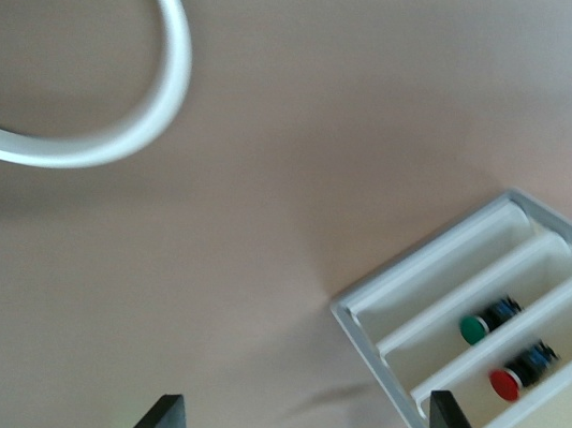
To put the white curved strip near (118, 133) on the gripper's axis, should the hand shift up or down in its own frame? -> up
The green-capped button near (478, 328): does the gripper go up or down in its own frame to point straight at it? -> down
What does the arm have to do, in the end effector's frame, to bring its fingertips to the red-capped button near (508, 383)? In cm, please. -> 19.8 to the right, 11.5 down, 28.0 forward
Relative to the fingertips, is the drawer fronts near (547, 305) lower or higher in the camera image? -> higher
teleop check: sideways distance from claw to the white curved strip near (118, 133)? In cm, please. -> 14.4 to the left
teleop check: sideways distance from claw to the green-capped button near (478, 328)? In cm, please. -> 17.5 to the right
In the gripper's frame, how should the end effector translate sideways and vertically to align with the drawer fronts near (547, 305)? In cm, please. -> 23.2 to the right, 2.5 down
